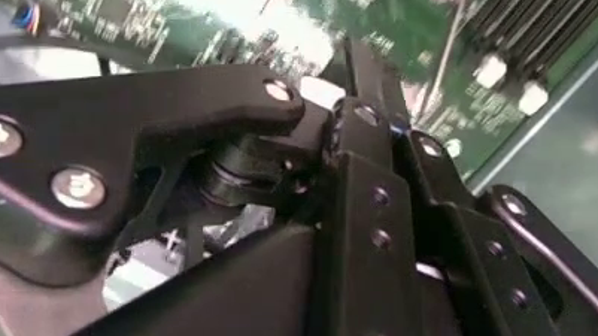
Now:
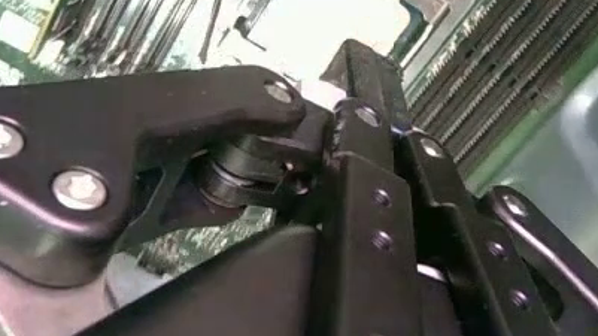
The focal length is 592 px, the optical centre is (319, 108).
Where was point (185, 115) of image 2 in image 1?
on the gripper
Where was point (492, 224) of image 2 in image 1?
on the gripper
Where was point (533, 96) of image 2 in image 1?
out of view
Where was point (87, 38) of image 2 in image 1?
out of view
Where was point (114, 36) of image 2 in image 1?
out of view
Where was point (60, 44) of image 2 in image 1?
out of view
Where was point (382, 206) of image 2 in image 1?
on the gripper
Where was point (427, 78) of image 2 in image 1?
out of view
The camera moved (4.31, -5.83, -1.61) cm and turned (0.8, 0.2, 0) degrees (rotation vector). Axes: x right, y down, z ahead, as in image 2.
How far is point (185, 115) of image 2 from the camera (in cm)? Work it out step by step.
Match in image 1: it moves with the camera, so can't triangulate
Depth ~ 9.2 cm
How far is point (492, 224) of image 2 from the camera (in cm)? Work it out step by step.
Match in image 1: it moves with the camera, so can't triangulate
Depth ~ 10.2 cm
